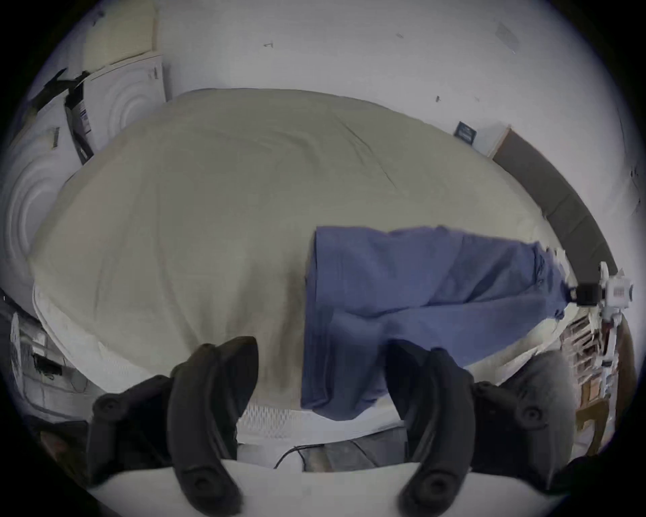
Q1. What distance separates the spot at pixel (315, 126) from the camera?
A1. 14.4in

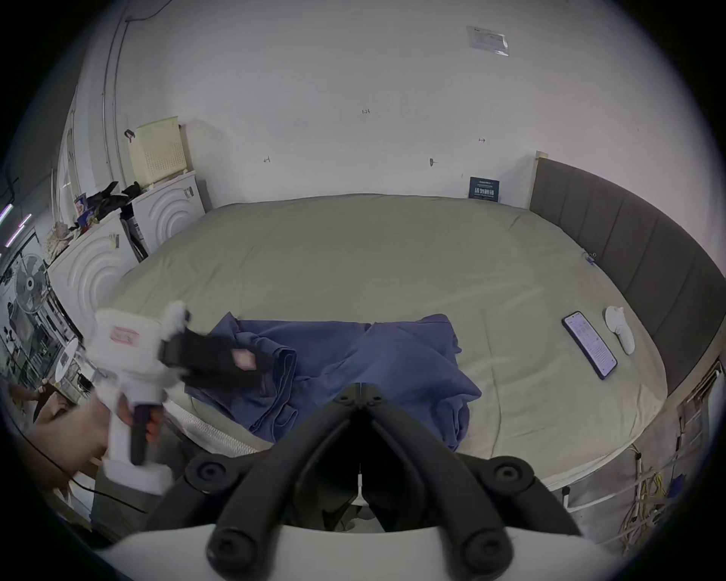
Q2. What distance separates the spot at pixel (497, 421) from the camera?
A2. 8.5in

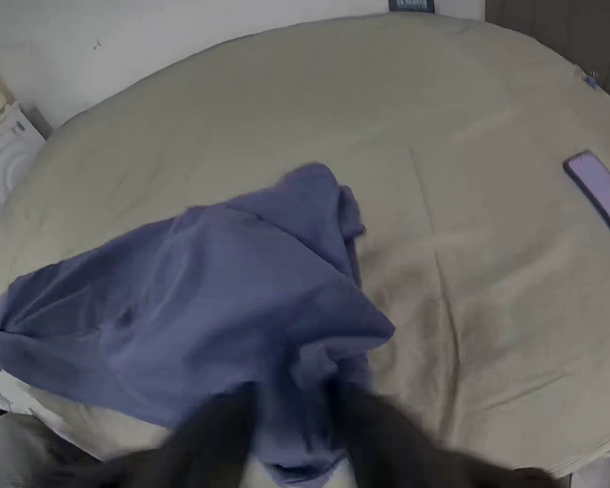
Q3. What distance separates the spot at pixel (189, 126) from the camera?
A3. 15.2in

